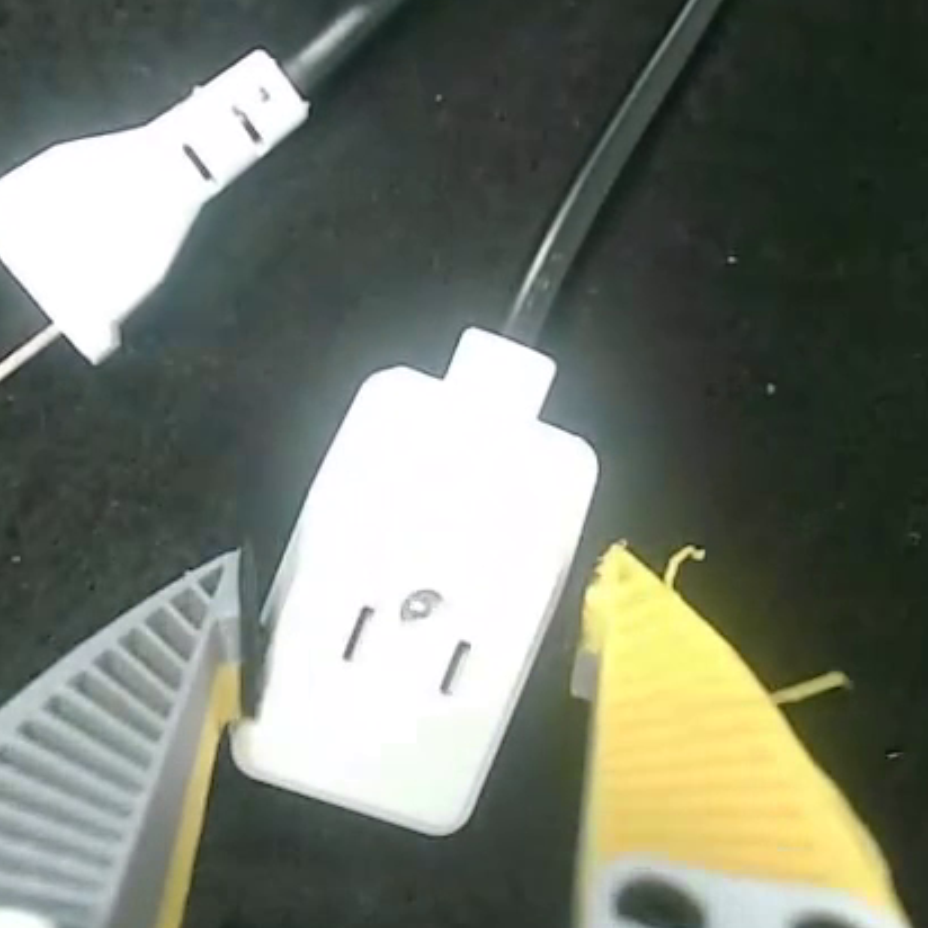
Moving your eyes upward from the bottom of the picture, which do you hit first: the white socket or the loose plug? Answer: the white socket
After exchanging the two side halves of this picture, would the left half contain the loose plug? Answer: no
After the wrist spins the camera half a turn around its viewing axis, where would the loose plug be relative to the white socket: left or right? Answer: right
